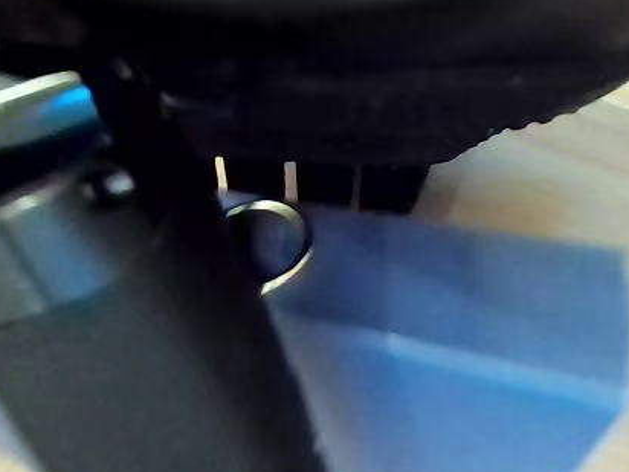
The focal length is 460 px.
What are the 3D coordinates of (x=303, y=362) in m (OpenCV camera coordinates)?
(-0.002, 0.023, 0.082)

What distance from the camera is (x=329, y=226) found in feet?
0.279

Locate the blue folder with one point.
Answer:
(472, 399)

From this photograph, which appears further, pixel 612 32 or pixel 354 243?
pixel 354 243

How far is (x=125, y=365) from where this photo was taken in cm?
4.9

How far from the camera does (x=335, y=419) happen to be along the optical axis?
0.094 m

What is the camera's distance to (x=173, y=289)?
50 mm

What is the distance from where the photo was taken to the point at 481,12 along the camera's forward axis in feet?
0.154

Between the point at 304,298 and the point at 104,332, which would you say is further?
the point at 304,298

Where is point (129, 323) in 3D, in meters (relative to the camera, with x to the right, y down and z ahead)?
(-0.020, 0.009, 0.048)

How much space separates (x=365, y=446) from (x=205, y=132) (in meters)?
0.078

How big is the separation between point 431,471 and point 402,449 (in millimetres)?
13

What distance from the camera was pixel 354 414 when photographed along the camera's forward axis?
0.302 feet

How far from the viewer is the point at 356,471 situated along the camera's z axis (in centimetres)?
11.3

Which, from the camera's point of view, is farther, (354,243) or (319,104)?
(354,243)

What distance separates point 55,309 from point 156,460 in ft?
0.073

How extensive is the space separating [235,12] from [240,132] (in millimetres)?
19

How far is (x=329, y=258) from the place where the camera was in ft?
0.268
